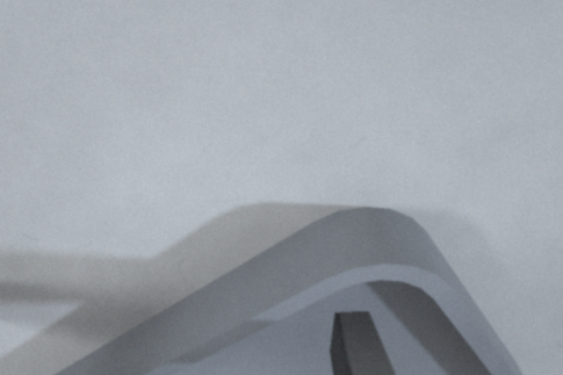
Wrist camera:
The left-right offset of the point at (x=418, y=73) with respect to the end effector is 0.070 m to the right.
